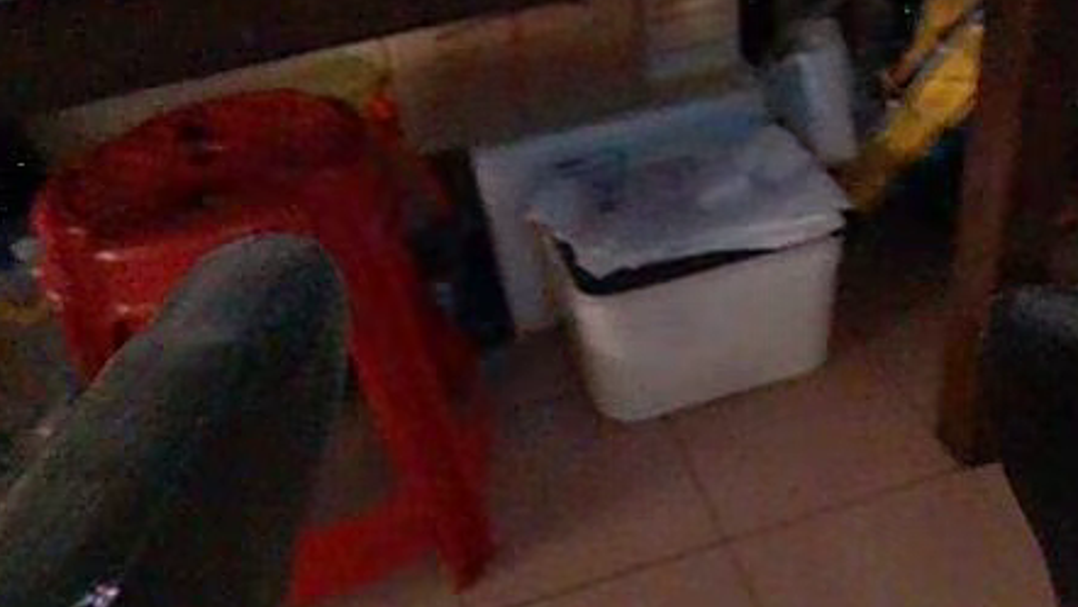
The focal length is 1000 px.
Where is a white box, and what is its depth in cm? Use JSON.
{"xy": [654, 352], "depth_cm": 113.2}
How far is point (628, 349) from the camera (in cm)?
112.2
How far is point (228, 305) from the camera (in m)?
0.082
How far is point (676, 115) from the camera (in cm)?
120.7
